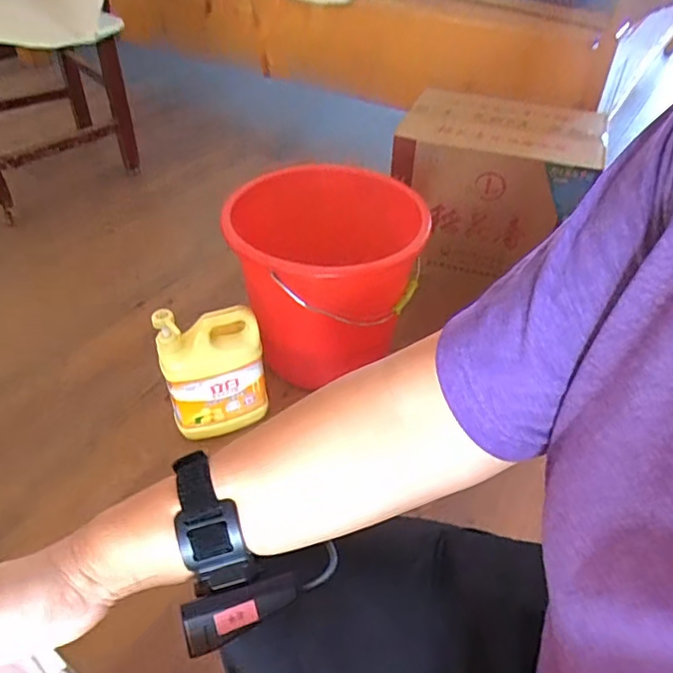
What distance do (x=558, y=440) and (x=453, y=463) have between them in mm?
72

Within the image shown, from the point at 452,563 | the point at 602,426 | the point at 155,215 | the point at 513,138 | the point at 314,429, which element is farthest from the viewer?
the point at 155,215

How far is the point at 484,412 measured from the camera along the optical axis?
0.962ft

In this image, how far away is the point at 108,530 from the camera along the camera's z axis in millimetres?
325

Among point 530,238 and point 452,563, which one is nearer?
point 452,563

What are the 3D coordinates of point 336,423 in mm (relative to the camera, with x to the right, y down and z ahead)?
(0, 51, 330)

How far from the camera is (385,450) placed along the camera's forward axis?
332 millimetres

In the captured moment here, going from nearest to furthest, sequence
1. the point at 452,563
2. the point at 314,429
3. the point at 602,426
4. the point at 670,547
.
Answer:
the point at 670,547 < the point at 602,426 < the point at 314,429 < the point at 452,563

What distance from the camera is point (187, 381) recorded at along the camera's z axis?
807 mm

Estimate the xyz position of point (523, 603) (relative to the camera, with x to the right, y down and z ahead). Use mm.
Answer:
(139, 199, 423)

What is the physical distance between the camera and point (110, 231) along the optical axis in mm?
1274

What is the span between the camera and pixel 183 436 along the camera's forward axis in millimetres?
905

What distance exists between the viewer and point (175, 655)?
657 millimetres

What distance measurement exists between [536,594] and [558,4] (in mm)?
1317

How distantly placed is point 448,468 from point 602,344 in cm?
12.5

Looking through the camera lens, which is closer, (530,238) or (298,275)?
(298,275)

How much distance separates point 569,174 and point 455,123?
0.236m

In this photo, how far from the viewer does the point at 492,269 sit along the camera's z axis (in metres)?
1.181

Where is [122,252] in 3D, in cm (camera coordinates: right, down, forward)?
(-48.0, -18.9, 127.5)

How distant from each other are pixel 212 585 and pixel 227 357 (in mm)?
505

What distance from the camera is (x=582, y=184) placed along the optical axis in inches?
39.79

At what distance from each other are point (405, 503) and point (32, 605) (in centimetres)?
21.2
